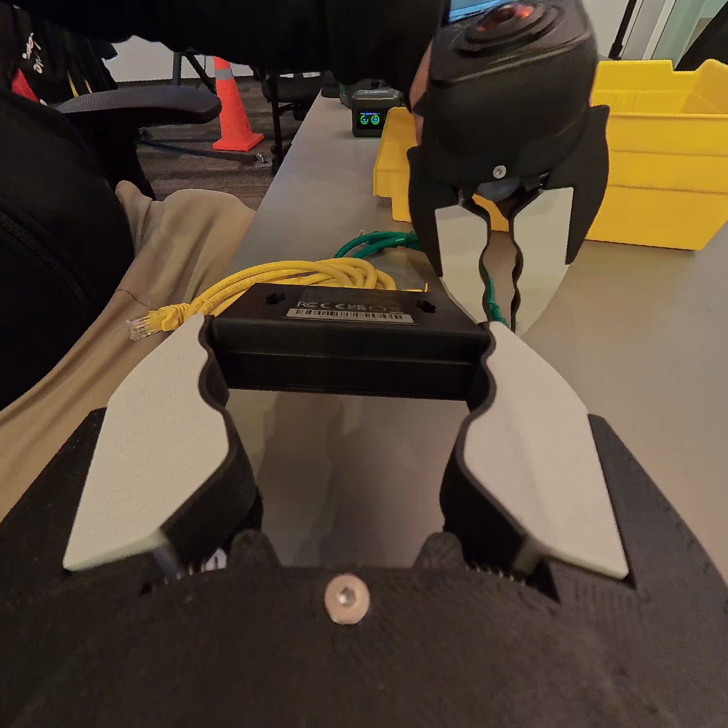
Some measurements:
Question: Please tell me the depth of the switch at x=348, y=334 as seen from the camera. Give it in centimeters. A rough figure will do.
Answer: 11 centimeters

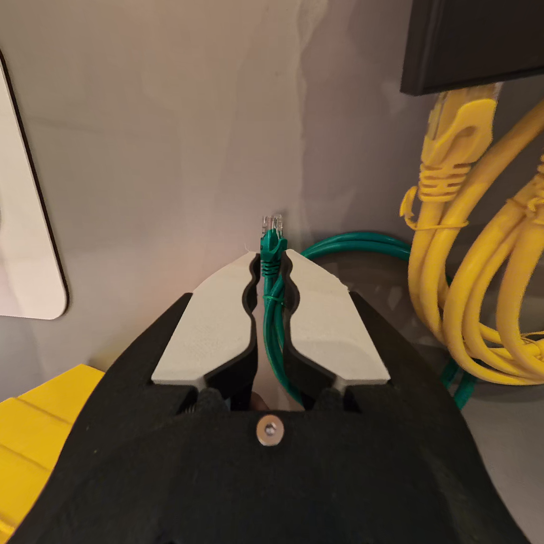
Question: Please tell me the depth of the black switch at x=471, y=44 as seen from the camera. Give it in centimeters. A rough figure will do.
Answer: 4 centimeters

